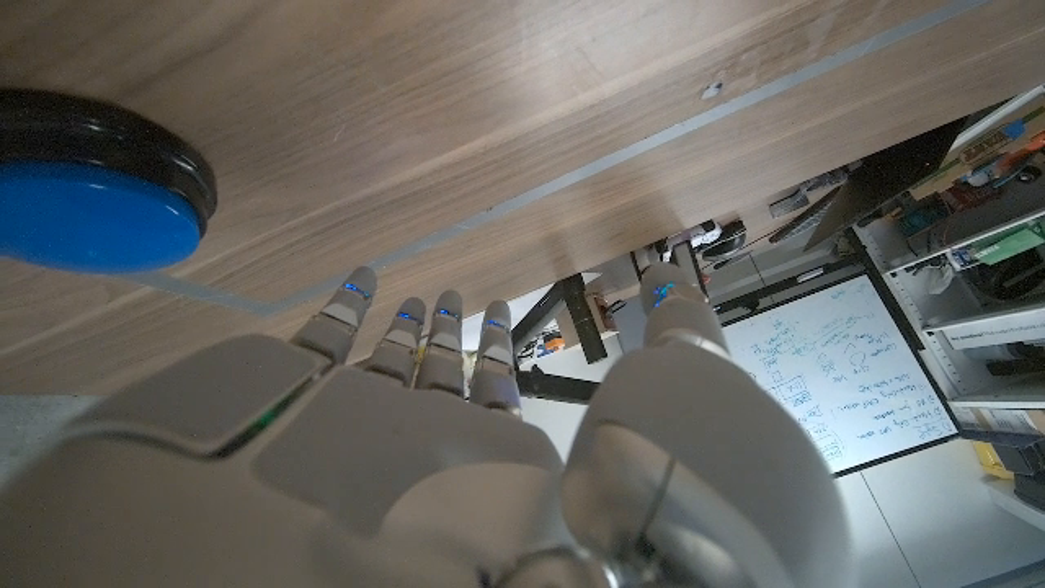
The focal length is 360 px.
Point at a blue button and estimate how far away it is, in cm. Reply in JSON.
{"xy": [90, 206], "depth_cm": 14.9}
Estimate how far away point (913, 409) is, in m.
1.565
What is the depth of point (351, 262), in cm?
31.4
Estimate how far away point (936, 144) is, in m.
0.540
